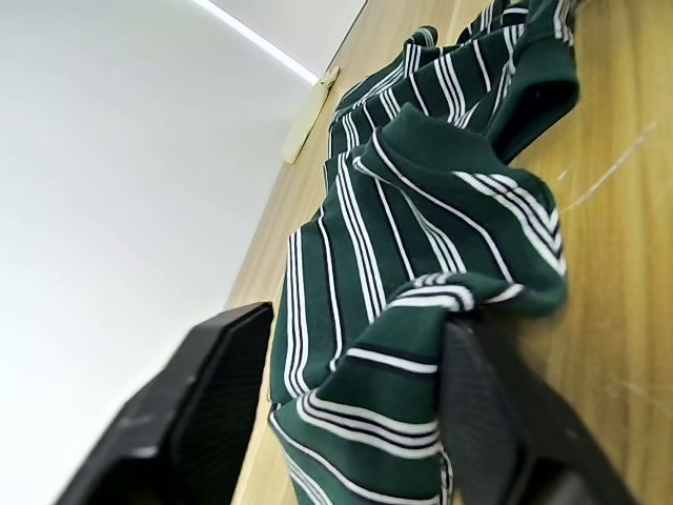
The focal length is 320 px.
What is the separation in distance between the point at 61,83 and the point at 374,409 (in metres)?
0.824

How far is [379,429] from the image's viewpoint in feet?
0.293

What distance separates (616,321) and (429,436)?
68mm

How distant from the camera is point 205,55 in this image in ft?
2.459

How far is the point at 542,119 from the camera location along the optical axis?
133mm

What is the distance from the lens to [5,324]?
489 mm

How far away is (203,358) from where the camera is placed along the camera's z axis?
66 mm

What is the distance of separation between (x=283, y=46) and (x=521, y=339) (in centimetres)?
97.0

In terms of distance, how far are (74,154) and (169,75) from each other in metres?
0.272

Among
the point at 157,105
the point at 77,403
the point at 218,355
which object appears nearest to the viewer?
the point at 218,355

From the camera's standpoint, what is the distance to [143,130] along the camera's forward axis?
2.135 ft

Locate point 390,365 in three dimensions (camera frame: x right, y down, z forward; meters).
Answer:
(0.013, 0.026, 0.085)

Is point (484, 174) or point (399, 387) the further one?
point (484, 174)

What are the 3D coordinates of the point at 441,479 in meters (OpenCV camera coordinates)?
(0.028, 0.058, 0.088)

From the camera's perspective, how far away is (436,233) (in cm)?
12.9

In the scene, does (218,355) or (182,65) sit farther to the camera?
(182,65)

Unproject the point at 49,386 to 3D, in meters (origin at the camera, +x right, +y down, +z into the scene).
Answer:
(-0.468, 0.188, 0.508)

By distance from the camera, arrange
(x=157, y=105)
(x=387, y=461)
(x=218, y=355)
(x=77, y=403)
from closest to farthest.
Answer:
1. (x=218, y=355)
2. (x=387, y=461)
3. (x=77, y=403)
4. (x=157, y=105)

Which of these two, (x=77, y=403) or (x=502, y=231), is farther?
(x=77, y=403)

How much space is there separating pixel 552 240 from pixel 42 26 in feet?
3.022

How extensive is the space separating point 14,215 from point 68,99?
0.242 metres

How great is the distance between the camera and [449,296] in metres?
0.085

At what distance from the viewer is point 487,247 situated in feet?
0.364
